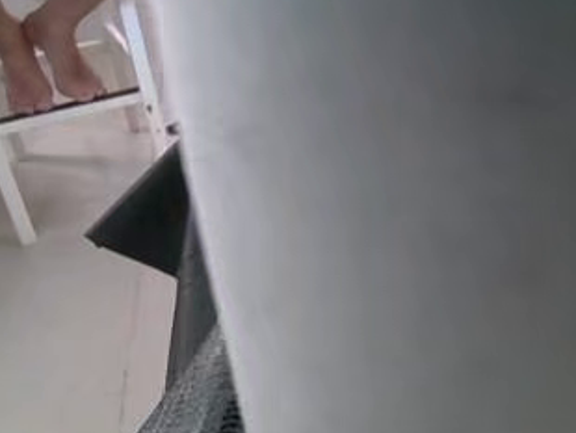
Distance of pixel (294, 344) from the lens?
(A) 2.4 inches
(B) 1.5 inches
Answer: A
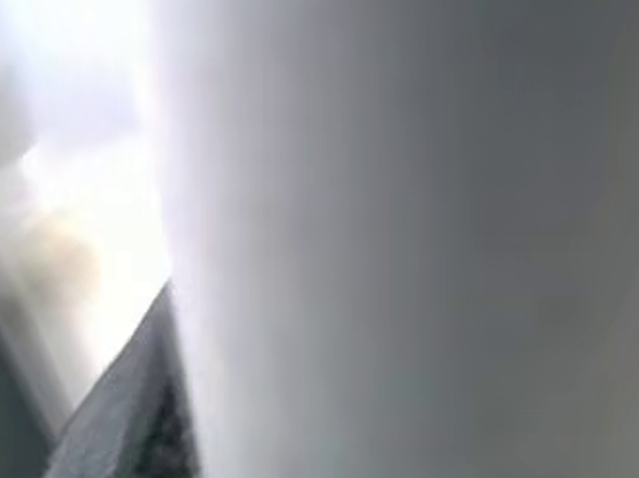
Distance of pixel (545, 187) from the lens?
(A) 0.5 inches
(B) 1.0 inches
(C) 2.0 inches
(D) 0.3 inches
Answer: C
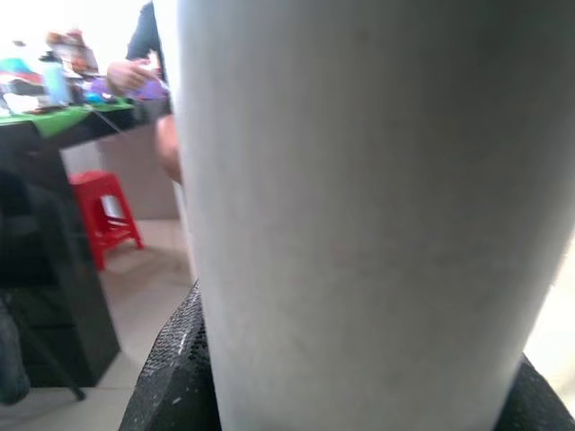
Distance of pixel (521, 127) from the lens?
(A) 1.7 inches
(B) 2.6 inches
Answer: A
